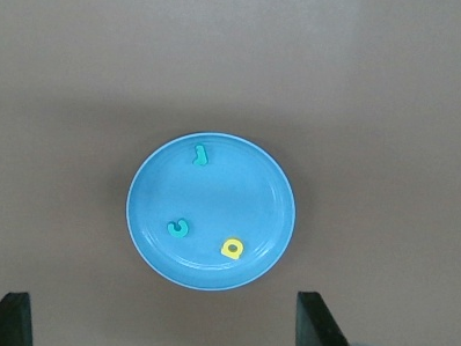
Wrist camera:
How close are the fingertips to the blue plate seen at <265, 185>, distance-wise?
roughly 38.6 centimetres
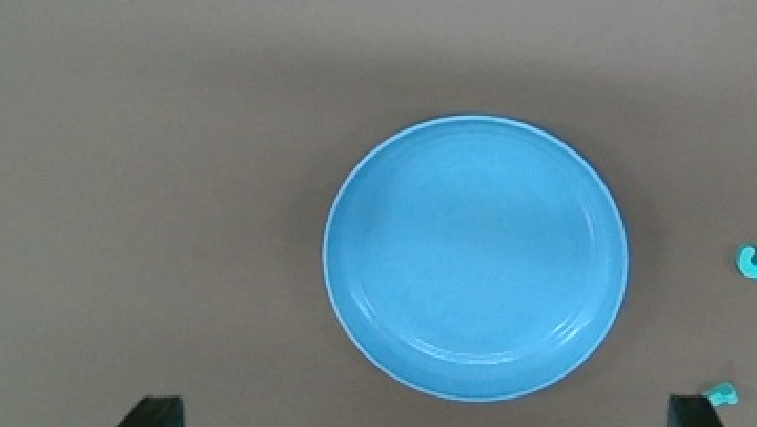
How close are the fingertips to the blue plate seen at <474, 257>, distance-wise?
roughly 38.8 centimetres
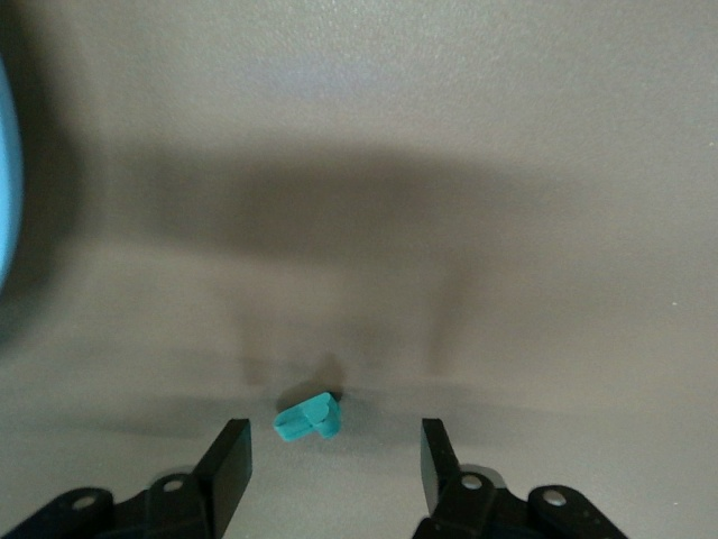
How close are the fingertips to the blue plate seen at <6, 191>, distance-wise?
roughly 12.7 centimetres
